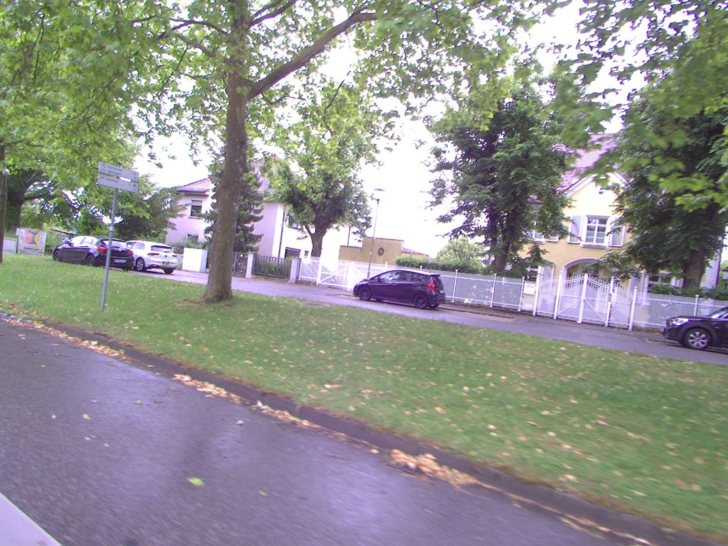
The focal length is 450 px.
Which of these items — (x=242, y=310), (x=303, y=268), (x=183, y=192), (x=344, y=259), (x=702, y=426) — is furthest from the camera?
(x=183, y=192)

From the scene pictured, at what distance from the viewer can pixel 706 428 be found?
524 centimetres

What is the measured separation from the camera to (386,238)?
3039 cm

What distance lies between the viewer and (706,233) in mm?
19303

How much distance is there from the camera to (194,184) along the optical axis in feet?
141

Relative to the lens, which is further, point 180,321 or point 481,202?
point 481,202

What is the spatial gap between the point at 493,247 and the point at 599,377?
15.0 m

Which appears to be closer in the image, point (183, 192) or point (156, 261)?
point (156, 261)

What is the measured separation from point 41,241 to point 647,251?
31.5m

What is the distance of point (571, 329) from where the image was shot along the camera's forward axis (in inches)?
629

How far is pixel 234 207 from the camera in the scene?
1102 cm

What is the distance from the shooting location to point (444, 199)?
23893 millimetres

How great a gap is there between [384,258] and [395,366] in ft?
76.8

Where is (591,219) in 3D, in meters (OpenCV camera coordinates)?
(14.64, -3.26, 29.07)

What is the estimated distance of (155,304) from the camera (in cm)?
1055

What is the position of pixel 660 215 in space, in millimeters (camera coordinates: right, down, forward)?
(14300, -2678, 21768)

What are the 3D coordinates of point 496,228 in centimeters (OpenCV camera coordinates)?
(690, -222, 2358)

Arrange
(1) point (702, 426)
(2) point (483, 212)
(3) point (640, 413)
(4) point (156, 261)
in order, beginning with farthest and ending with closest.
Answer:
(2) point (483, 212) → (4) point (156, 261) → (3) point (640, 413) → (1) point (702, 426)

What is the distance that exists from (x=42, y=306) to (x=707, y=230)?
23765 mm

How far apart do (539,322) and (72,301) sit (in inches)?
604

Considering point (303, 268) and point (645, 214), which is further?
point (303, 268)

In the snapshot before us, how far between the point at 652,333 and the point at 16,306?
2146 cm

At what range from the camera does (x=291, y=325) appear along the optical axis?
30.6 ft
